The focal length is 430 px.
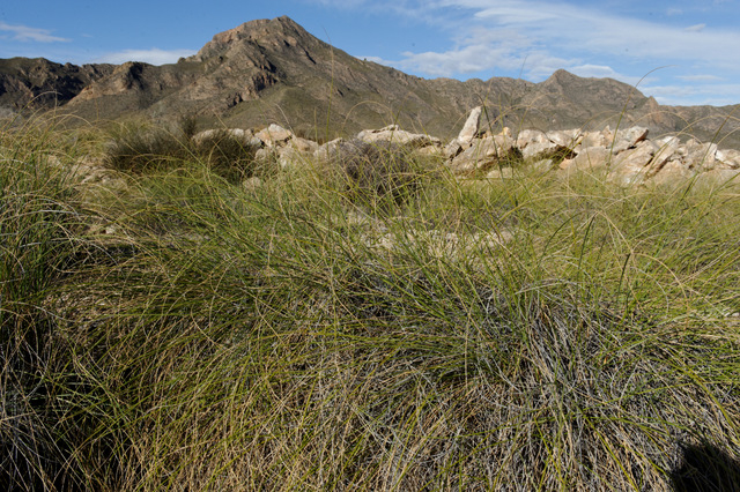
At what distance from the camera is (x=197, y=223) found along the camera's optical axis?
6.66 ft

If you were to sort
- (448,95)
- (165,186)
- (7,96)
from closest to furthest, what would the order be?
(165,186)
(448,95)
(7,96)

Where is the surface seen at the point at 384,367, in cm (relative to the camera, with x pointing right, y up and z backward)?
(4, -37, -131)

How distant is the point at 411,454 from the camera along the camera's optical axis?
112 centimetres

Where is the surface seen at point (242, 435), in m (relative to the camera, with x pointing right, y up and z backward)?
(-0.35, -0.52, -1.19)

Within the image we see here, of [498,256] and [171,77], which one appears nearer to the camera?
[498,256]

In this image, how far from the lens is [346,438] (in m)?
1.24

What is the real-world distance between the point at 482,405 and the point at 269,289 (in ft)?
2.50

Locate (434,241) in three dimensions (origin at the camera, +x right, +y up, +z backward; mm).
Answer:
(226, 14, -1521)

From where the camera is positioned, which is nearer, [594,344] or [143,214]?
[594,344]

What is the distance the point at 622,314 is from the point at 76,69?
2782 inches

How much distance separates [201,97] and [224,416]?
46064 mm

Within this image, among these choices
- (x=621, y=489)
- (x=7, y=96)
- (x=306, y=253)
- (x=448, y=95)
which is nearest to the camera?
(x=621, y=489)

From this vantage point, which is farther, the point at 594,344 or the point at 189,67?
the point at 189,67

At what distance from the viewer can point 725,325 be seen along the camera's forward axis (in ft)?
4.15

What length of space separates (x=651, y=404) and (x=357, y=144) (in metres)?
3.94

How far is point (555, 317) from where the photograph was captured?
1.31m

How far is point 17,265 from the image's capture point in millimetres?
1423

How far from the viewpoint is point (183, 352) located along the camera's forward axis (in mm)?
1485

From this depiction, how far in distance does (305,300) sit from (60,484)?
921 mm

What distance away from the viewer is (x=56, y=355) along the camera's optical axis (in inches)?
56.2

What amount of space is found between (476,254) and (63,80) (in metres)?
66.3

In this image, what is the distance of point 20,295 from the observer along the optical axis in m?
1.39
